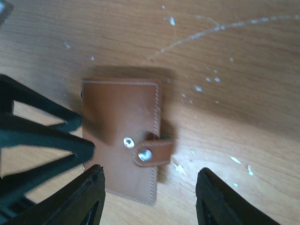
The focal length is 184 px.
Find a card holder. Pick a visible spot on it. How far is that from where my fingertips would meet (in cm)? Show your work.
Where the fingertips would meet: at (152, 174), depth ≈ 9.6 cm
Card holder: at (122, 126), depth ≈ 15.5 cm
Forward = object depth - fingertip depth = 15.5 - 9.6 = 5.9 cm
Right of the fingertips ≈ -2.5 cm
Down from the fingertips ≈ -2.0 cm
Total distance = sqrt(forward^2 + right^2 + down^2) = sqrt(5.9^2 + (-2.5)^2 + (-2.0)^2) = 6.7 cm
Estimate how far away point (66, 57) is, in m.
0.184
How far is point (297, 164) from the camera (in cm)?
13.0
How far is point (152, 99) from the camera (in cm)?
14.2
